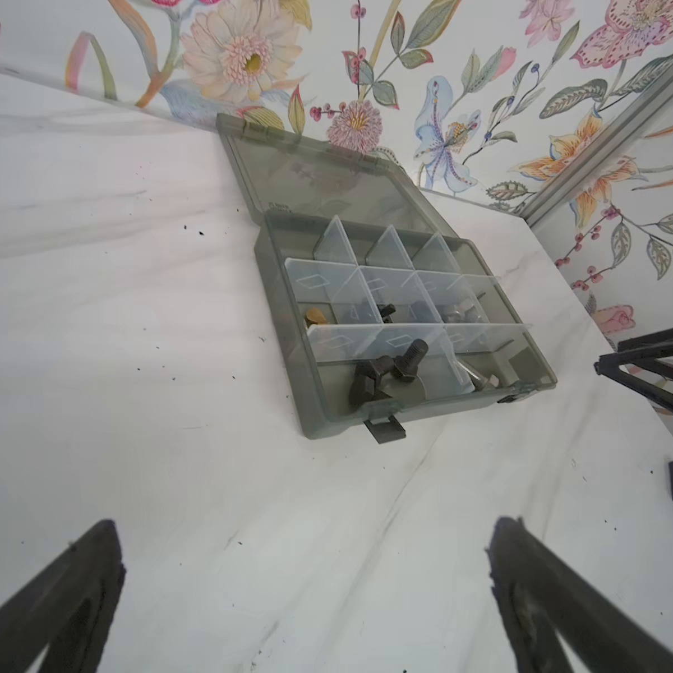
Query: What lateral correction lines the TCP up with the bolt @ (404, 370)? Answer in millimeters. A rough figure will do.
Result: It comes to 97 millimetres to the right.
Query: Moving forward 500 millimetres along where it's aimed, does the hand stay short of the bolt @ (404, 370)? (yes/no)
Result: No.
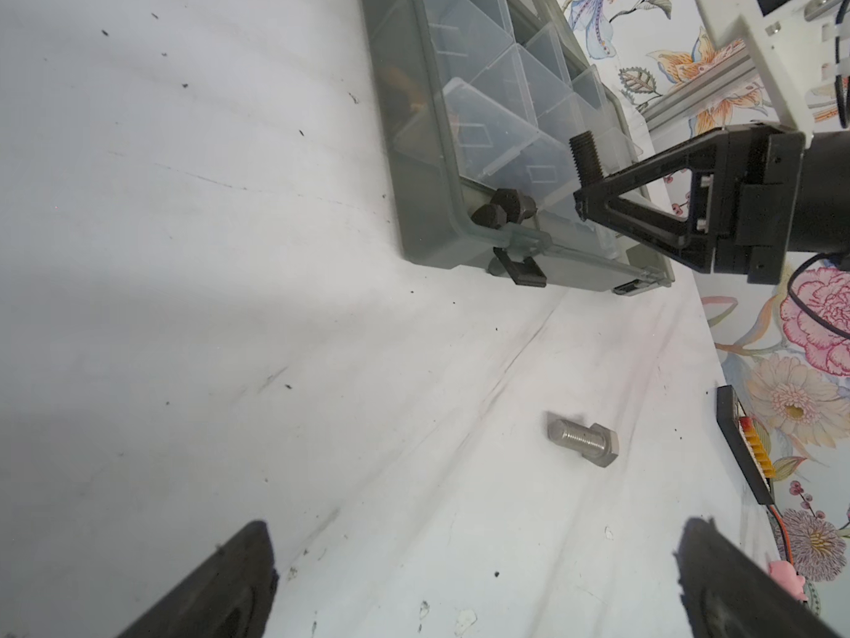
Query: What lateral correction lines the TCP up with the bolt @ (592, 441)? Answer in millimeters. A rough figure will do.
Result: It comes to 76 millimetres to the right.
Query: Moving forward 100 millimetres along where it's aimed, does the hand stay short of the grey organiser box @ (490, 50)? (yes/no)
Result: Yes.
